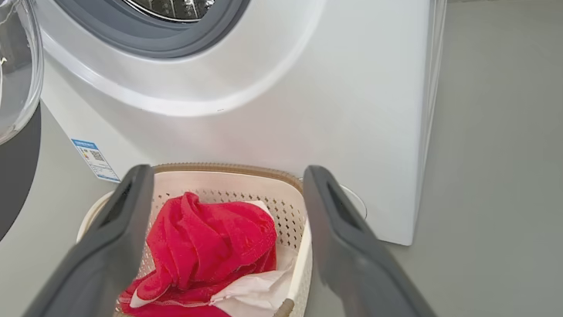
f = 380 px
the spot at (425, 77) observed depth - 14.4 inches
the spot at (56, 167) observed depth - 33.7 inches
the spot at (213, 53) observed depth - 17.4 inches
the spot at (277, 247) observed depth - 20.3 inches
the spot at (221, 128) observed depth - 19.9 inches
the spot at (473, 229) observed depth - 22.4 inches
